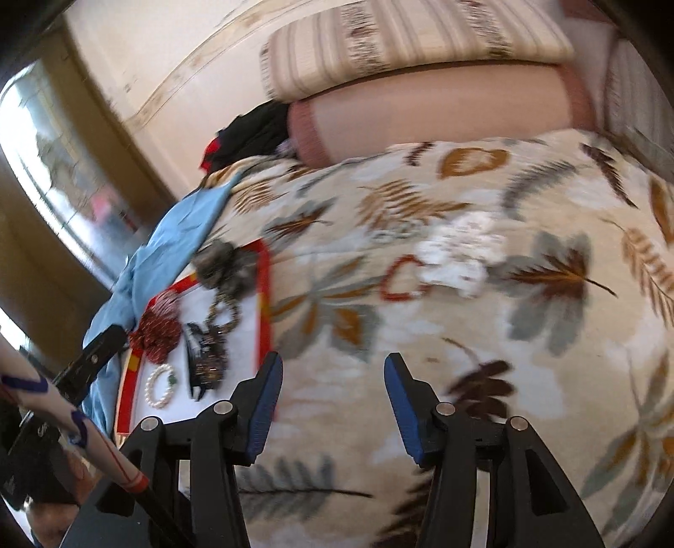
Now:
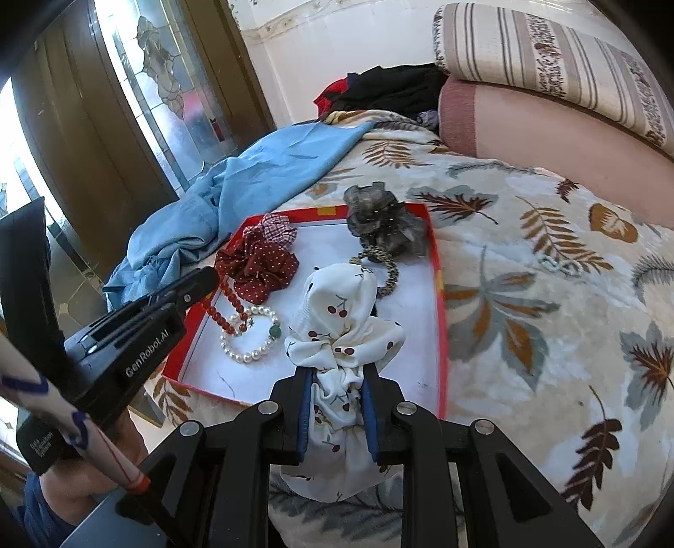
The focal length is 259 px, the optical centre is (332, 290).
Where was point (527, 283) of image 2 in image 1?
[357, 267]
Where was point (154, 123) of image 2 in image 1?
[74, 234]
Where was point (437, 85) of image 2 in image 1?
[285, 114]
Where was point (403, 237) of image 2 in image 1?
[237, 277]
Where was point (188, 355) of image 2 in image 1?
[132, 416]
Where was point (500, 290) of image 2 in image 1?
[329, 285]
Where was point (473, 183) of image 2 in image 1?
[318, 194]
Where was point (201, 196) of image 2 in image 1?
[121, 292]
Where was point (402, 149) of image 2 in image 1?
[263, 189]
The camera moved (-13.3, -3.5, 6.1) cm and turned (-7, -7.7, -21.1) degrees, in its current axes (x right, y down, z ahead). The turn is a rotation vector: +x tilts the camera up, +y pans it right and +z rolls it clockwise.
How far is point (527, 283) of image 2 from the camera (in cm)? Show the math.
In image 1: (357, 267)
Lens distortion: too large to triangulate
Depth by eye ≈ 22.6 cm
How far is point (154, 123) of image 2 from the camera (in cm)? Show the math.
In image 1: (74, 234)
Lens distortion: too large to triangulate
Depth by eye ≈ 65.9 cm
